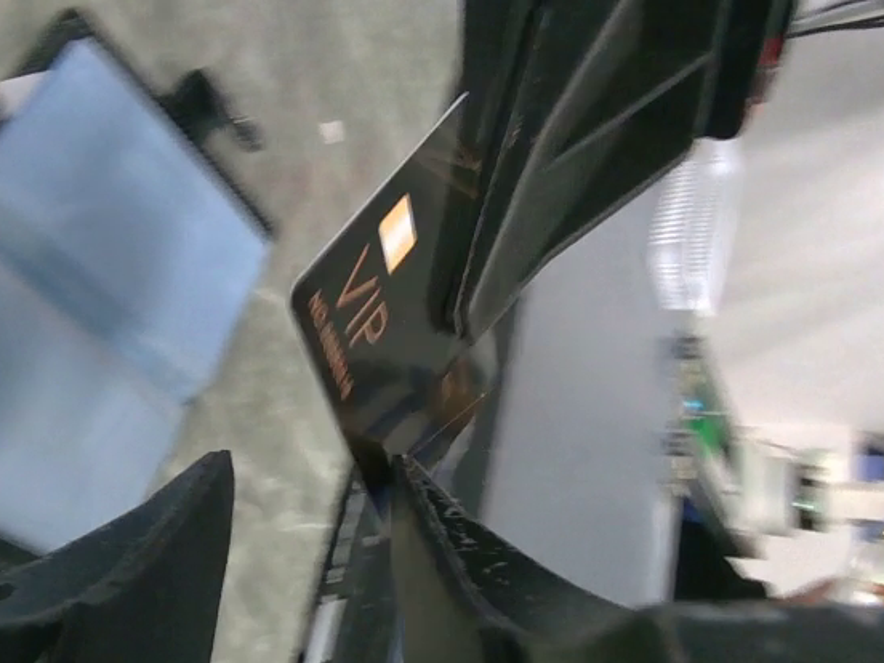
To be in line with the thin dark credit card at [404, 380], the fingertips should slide 2 centimeters to the right.
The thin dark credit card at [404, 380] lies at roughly 14 centimeters from the camera.
